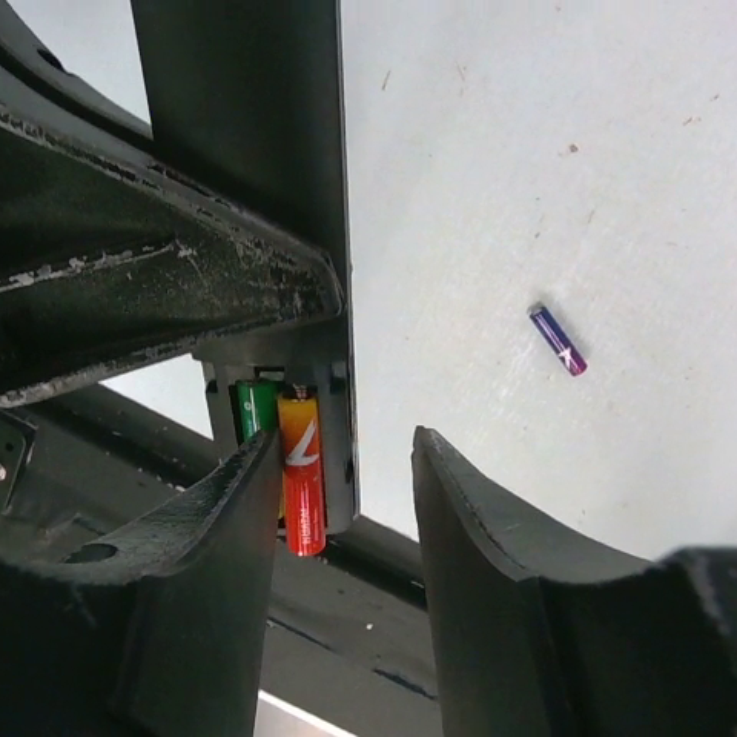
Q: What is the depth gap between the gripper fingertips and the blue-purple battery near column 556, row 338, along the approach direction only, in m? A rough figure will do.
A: About 0.14 metres along the axis.
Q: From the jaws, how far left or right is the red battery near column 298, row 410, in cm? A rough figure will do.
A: Around 1 centimetre to the left.
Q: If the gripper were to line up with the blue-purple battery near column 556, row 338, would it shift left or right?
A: My answer: right.
